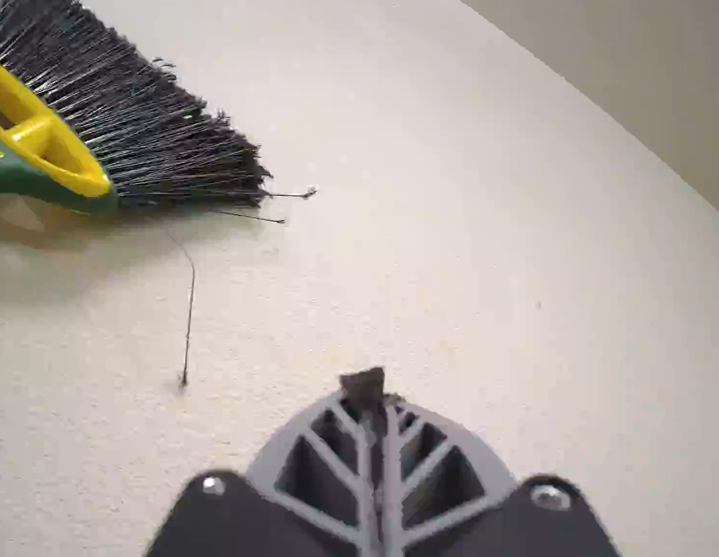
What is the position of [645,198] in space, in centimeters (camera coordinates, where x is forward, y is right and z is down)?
(123.9, 80.2, -22.2)

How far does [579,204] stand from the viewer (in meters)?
0.934

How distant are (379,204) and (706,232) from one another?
1349 mm

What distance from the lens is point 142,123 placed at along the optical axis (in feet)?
1.369

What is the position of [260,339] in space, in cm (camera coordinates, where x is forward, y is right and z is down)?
(38.1, -8.0, 4.9)

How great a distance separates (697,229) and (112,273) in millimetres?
1605

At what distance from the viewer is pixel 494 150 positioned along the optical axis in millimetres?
891

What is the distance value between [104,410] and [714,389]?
0.887 meters

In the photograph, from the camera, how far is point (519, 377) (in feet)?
1.646

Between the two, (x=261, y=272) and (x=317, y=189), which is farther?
(x=317, y=189)

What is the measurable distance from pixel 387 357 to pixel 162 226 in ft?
0.757

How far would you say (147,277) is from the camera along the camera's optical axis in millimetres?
366

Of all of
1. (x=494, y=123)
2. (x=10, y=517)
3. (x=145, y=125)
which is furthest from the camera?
(x=494, y=123)

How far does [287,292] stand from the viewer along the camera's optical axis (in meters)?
0.425

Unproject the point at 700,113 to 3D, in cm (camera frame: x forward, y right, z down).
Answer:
(159.9, 129.9, -62.9)

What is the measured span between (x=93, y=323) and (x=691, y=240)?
4.694ft

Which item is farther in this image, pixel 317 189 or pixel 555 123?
pixel 555 123

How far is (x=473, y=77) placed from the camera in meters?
1.151

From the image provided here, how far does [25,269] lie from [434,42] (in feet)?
3.804

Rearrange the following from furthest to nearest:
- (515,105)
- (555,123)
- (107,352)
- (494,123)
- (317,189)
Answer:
(555,123) → (515,105) → (494,123) → (317,189) → (107,352)

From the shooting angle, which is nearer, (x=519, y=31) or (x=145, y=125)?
(x=145, y=125)

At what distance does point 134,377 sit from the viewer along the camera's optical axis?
0.314 m

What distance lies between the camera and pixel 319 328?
1.365 ft
